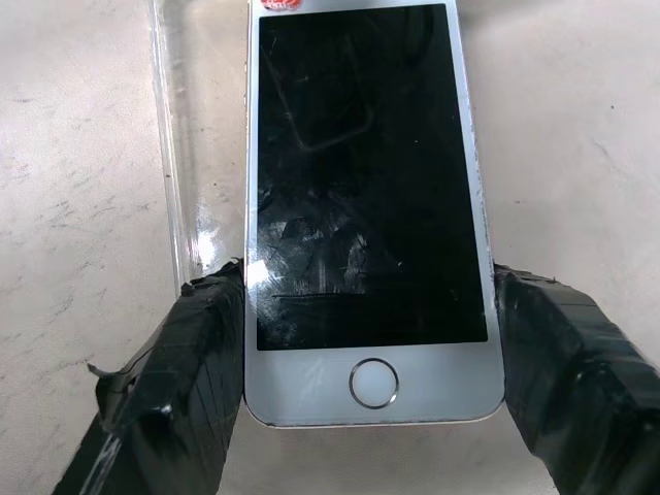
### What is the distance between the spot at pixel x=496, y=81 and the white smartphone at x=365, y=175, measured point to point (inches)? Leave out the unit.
2.1

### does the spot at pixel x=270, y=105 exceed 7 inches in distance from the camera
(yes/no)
No

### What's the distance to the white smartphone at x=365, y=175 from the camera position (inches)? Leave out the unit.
3.8

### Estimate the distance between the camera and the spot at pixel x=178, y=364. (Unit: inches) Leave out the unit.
2.4

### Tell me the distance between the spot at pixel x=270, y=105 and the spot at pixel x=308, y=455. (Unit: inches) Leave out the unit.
3.4

